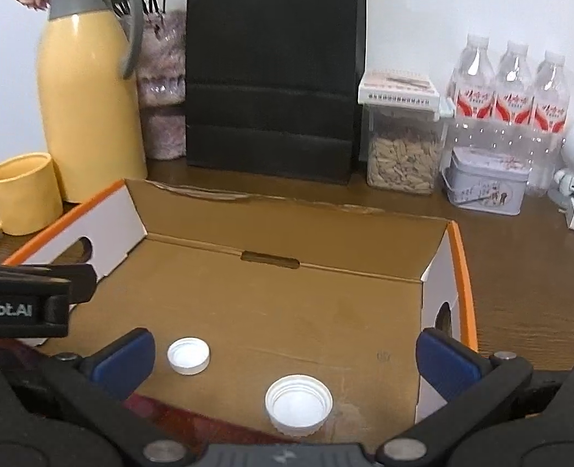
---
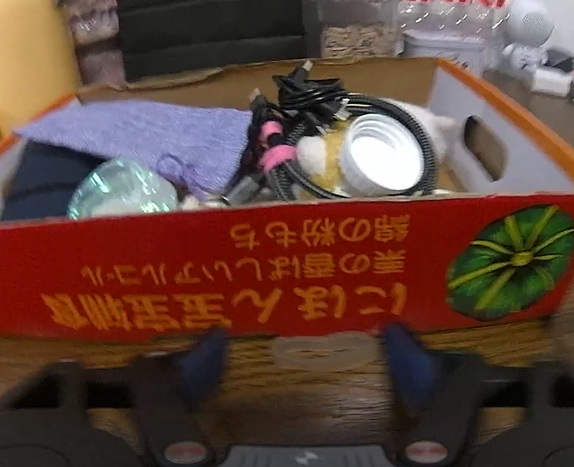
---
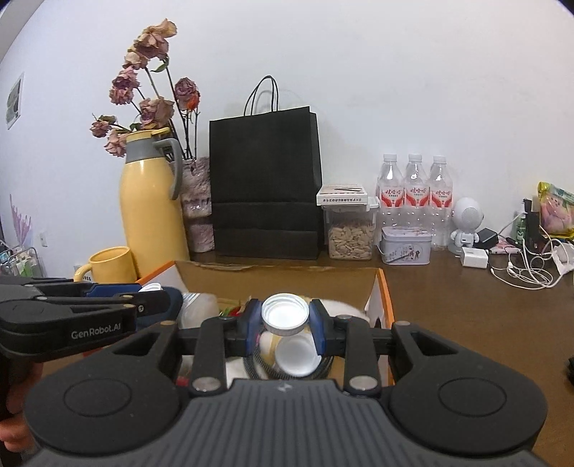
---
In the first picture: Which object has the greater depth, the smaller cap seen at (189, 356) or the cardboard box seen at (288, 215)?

The cardboard box.

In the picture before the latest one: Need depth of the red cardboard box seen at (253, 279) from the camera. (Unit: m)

0.144m.

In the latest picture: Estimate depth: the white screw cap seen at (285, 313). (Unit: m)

0.140m.

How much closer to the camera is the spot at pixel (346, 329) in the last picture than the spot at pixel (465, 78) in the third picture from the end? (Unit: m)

0.422m.

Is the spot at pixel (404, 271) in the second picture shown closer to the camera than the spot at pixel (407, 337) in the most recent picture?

No.

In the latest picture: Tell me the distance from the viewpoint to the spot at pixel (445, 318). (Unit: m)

0.322m.

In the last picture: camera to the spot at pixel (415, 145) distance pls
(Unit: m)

0.557m.

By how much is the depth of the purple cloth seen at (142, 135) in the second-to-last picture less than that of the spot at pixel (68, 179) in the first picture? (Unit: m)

0.254m.

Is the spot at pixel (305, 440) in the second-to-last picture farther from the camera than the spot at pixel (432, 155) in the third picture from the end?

No.

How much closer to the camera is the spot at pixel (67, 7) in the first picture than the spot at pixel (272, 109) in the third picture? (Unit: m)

0.221m.

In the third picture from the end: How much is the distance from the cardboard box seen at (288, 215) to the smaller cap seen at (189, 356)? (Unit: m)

0.155m.

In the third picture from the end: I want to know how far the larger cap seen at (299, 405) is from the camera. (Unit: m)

0.240m.

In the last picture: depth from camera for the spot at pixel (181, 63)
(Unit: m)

0.629m.

